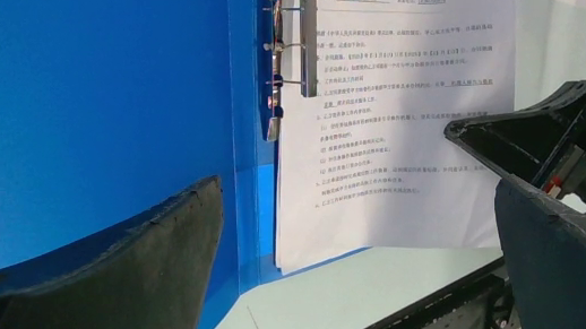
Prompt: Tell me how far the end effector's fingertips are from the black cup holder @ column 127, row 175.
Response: This photo doesn't show any black cup holder.

